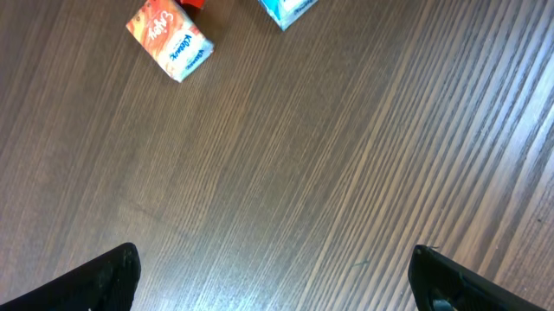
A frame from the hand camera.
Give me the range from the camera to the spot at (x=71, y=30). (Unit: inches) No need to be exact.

13

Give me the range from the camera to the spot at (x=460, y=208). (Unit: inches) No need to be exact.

10

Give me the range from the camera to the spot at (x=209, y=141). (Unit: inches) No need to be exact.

11

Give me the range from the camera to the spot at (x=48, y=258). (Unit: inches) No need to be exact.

13

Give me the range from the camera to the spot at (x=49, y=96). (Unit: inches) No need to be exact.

13

